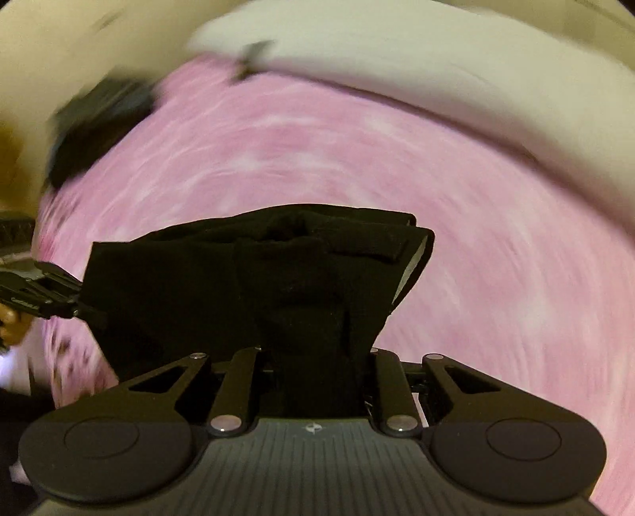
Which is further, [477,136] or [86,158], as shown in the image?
[86,158]

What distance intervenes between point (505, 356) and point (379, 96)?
1.804 feet

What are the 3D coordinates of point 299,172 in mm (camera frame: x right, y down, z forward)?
(-40, -179, 496)

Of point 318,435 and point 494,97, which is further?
point 494,97

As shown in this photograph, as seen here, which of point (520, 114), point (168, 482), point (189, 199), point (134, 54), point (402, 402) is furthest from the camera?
point (134, 54)

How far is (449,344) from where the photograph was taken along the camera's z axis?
0.310 metres

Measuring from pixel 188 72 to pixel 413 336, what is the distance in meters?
1.306

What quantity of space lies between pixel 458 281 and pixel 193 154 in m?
0.627

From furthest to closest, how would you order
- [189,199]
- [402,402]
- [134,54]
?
[134,54]
[189,199]
[402,402]

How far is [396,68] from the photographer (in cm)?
45.6

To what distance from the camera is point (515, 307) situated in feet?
1.007

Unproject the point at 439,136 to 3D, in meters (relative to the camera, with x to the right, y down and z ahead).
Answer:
(0.209, -0.246, 0.455)

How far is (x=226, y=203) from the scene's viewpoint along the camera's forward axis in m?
0.501

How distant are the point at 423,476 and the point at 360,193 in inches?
17.11

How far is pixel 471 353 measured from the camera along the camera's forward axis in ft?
0.977

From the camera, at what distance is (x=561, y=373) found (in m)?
0.250

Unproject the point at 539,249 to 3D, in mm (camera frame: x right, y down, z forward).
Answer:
(303, -36, 329)

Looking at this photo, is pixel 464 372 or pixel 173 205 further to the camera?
pixel 173 205

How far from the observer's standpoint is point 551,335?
0.907ft

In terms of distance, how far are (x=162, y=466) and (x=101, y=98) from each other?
1.166m

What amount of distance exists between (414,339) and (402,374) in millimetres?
260

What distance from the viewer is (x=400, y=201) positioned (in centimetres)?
42.0

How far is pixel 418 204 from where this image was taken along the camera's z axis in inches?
16.14
